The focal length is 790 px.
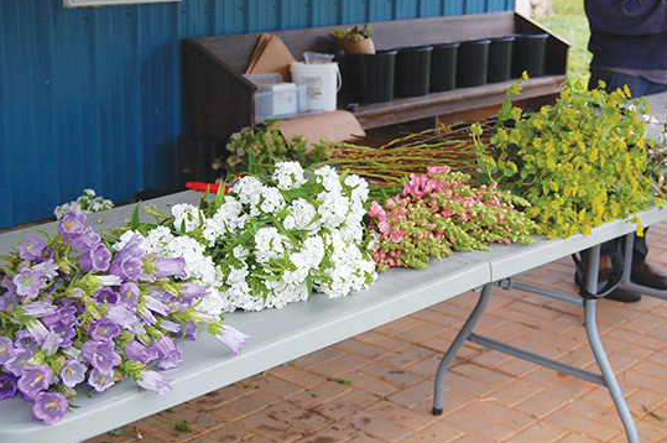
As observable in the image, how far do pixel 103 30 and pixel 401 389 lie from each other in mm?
2663

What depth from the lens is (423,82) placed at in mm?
5621

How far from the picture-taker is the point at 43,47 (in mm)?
4235

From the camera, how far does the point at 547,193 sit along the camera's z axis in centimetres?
221

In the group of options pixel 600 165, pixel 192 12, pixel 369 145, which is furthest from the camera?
pixel 192 12

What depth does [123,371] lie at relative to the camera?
1.35 metres

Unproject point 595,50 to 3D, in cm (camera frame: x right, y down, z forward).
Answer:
(147, -96, 439)

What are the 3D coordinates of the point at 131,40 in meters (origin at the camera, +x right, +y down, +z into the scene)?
(-1.18, -1.06, 4.61)

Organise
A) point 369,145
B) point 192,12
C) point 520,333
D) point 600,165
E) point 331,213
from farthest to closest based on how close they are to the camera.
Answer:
point 192,12, point 520,333, point 369,145, point 600,165, point 331,213

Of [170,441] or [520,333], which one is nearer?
[170,441]

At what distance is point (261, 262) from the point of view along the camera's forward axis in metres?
1.65

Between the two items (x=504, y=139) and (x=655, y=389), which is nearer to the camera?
(x=504, y=139)

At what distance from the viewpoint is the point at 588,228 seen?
221 cm

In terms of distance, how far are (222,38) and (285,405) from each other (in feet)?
8.52

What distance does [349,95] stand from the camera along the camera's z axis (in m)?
5.41

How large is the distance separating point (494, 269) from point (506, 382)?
1.47 meters

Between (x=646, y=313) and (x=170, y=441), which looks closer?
(x=170, y=441)

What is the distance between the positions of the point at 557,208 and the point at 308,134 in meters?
2.57

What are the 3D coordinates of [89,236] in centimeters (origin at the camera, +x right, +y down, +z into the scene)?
(-44, 3, 141)

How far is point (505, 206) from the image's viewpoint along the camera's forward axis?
2.16 meters

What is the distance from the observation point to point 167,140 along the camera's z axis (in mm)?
4939

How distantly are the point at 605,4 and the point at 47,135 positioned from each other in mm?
3100

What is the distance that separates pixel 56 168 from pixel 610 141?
3.19 m
